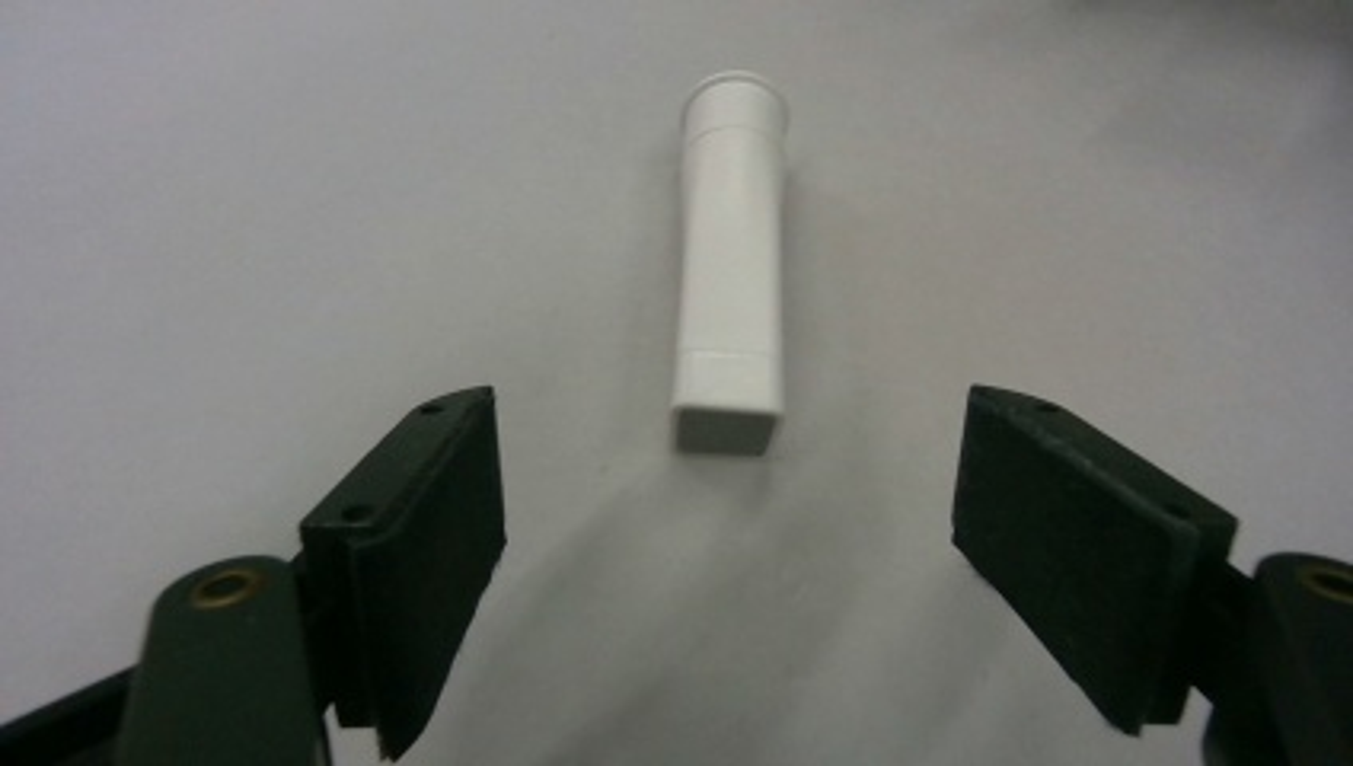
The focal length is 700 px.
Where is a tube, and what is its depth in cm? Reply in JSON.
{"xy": [732, 272], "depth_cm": 13.4}
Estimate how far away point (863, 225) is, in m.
0.174
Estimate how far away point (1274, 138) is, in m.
0.201
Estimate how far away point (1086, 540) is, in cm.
7.4
